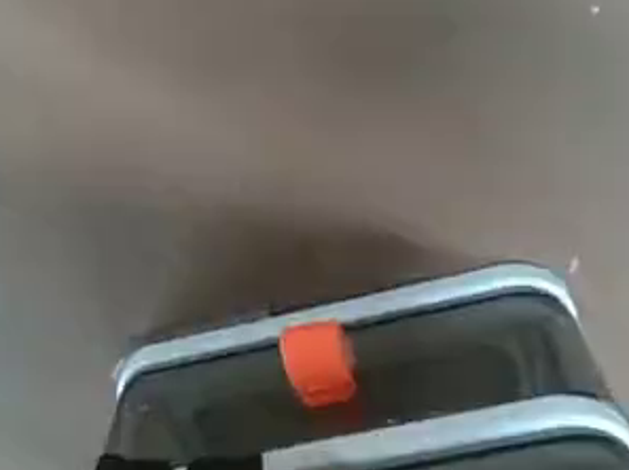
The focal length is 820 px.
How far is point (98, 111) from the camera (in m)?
0.197
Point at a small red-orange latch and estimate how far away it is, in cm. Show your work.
Location: (314, 363)
Edge pixels: (309, 324), (327, 405)
Span in the image = sqrt((327 - 309)^2 + (405 - 324)^2) = 83 px
Actual span ≈ 2.0 cm
Depth = focal length * actual span / span in the image = 820 * 2.0 / 83 = 19.8 cm
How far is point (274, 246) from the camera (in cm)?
21.6
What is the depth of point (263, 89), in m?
0.192
